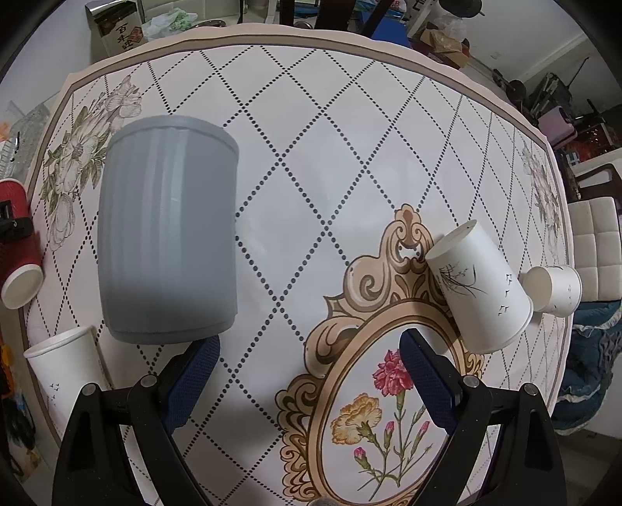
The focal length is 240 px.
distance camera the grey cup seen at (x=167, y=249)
8.6cm

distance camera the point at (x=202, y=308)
9.6cm

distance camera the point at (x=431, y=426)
18.0cm

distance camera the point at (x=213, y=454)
14.6cm

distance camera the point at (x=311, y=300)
16.8cm

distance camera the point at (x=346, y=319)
17.2cm

